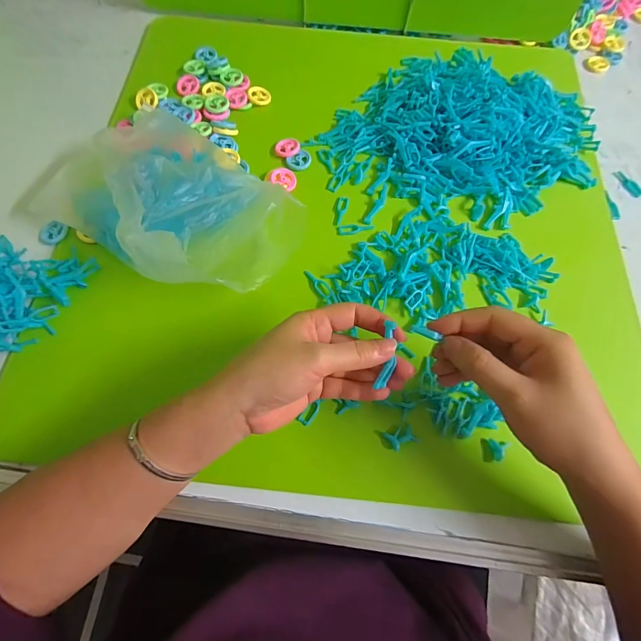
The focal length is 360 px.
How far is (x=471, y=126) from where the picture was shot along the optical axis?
40.9 cm

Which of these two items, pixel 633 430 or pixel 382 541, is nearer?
pixel 382 541

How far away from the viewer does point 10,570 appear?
225 mm

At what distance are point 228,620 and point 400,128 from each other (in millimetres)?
486

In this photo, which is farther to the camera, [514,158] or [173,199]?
[514,158]

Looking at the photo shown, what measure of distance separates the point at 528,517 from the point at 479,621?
0.187m

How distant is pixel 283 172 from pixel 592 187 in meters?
0.354

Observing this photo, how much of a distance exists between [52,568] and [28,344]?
192 millimetres

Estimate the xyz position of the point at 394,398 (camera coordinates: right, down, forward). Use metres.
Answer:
(0.067, 0.070, 0.335)

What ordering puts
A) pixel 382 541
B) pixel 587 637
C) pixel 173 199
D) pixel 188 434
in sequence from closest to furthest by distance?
pixel 188 434 → pixel 382 541 → pixel 173 199 → pixel 587 637

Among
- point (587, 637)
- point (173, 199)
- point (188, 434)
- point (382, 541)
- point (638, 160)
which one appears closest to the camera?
point (188, 434)

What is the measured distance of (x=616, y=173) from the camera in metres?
0.438

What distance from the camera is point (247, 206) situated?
348mm

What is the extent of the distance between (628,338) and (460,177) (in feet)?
0.782

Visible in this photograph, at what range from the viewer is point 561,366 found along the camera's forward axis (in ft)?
0.757

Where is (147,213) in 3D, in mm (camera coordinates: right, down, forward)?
(-159, -99, 327)

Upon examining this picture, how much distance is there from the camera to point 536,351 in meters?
0.241

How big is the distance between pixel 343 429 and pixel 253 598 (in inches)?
5.60

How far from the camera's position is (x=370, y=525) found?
0.303 meters

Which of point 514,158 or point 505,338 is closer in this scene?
point 505,338

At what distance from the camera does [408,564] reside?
0.369m

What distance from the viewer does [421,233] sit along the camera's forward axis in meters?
0.390

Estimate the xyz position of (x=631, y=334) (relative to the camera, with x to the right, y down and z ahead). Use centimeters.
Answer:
(31.1, 1.3, 37.3)
